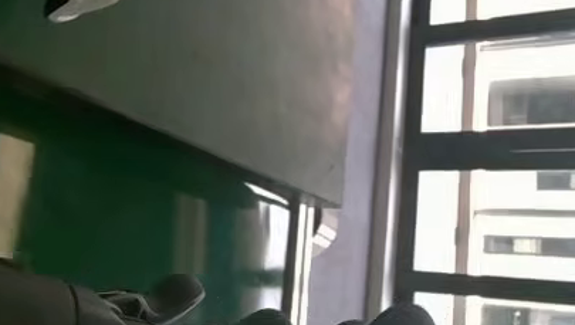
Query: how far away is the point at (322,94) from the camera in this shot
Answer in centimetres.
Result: 61.0 centimetres
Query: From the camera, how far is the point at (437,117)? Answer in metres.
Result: 2.911 metres
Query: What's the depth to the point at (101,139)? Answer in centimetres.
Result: 38.3 centimetres
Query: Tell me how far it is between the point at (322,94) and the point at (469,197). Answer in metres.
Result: 2.329 metres
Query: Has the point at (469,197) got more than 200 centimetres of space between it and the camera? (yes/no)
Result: yes
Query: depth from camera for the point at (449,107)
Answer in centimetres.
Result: 289.9 centimetres
